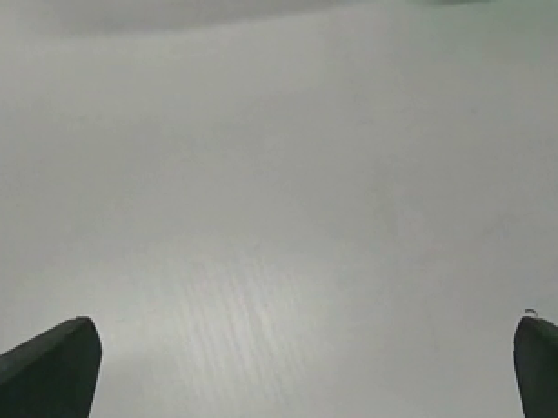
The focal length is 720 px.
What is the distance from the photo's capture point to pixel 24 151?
15.05 inches

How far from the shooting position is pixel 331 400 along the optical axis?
406 millimetres

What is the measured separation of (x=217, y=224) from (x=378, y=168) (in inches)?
4.40

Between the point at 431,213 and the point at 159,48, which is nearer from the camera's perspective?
the point at 159,48

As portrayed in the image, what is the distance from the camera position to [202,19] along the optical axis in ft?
1.418

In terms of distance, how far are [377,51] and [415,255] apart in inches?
5.30

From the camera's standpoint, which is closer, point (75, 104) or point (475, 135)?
point (75, 104)

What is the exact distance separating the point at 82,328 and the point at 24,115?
27.3cm

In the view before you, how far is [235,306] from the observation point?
40.1 cm

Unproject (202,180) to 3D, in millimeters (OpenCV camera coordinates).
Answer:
(-43, -16, 410)

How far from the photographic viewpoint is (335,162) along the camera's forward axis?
0.440 meters

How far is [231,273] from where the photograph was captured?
0.404 metres

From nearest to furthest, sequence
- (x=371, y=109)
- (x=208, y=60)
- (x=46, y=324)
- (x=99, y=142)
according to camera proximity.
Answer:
(x=46, y=324), (x=99, y=142), (x=208, y=60), (x=371, y=109)

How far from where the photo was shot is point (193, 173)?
410mm

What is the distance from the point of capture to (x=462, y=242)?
45.8 cm

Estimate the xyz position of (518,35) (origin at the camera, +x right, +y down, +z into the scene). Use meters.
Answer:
(0.172, -0.124, 0.510)

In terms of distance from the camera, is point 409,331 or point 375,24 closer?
point 409,331

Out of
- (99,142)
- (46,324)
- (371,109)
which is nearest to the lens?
(46,324)

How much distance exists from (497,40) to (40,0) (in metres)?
0.301

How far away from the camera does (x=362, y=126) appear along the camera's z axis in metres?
0.452

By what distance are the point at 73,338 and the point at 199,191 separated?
276 mm

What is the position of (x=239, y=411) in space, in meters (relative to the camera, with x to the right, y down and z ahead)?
(-0.022, 0.111, 0.388)

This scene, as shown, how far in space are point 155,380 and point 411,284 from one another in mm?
167
